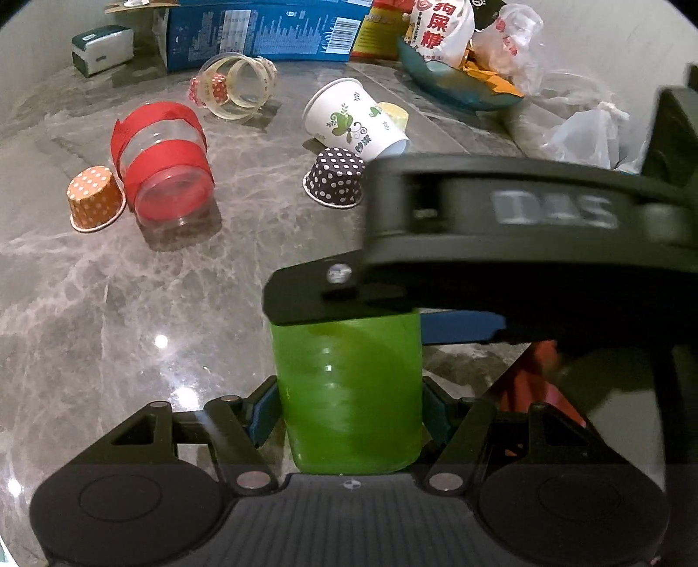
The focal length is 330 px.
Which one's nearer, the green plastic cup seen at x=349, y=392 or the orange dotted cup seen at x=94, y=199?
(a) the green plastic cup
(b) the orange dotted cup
a
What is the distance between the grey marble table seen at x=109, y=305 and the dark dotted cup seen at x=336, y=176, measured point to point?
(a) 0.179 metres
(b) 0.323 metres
a
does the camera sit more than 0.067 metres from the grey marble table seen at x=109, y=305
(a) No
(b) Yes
b
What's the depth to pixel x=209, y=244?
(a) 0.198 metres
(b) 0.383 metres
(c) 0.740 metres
a
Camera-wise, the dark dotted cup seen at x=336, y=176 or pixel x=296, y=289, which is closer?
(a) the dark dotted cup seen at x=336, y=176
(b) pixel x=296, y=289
b
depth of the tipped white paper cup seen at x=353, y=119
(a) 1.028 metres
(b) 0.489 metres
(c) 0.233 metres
c
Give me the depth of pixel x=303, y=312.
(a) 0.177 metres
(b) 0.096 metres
b
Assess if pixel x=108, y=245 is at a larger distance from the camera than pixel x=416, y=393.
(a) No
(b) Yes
b
